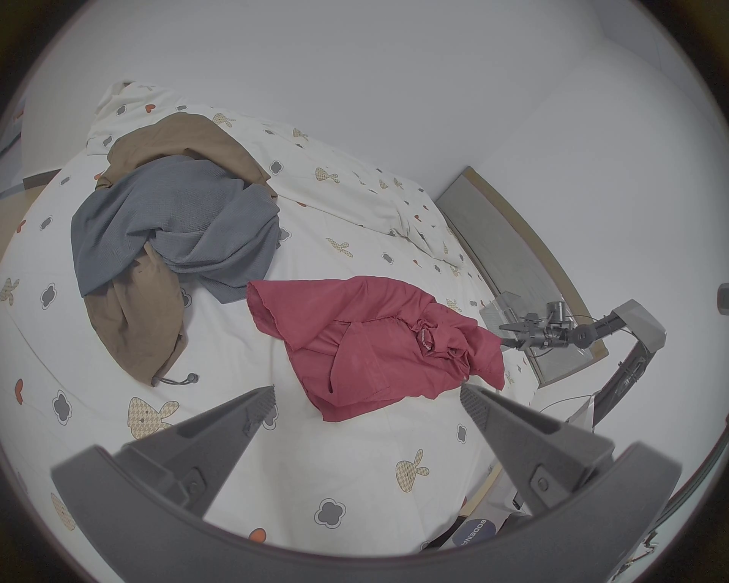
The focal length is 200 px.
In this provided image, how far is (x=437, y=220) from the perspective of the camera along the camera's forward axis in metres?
0.98

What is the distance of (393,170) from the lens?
1091 mm

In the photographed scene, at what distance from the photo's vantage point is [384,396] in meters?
0.33

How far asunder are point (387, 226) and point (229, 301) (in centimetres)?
57.9

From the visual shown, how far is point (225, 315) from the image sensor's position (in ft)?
0.88

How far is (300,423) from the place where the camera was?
244mm

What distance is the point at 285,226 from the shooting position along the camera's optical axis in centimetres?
45.0

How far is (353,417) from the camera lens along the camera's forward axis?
287mm

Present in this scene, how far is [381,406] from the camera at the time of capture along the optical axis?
321mm

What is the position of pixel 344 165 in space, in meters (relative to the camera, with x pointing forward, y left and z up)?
(0.772, 0.085, 0.558)

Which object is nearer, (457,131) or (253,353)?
(253,353)

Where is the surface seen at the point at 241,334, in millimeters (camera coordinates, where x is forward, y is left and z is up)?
(268, 187, -64)

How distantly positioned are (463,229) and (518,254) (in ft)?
1.40

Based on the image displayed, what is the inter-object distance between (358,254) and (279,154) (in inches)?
16.67

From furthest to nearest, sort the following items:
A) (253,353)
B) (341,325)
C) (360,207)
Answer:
(360,207), (341,325), (253,353)

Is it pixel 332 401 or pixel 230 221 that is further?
pixel 332 401

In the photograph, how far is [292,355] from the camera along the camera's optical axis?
11.47 inches

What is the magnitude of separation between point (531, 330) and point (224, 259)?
661 millimetres

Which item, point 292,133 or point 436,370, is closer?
point 436,370

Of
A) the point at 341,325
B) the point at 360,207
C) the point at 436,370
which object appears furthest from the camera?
the point at 360,207

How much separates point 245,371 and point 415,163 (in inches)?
53.33

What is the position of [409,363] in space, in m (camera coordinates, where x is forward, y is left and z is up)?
(0.401, -0.096, -0.151)

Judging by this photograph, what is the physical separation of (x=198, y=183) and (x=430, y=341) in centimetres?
52.9
